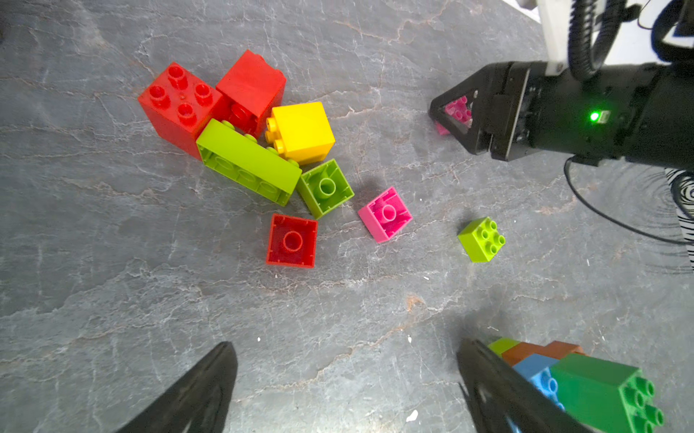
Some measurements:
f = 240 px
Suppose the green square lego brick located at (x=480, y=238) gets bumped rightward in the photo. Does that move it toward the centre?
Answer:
no
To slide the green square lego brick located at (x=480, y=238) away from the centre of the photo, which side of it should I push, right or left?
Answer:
left
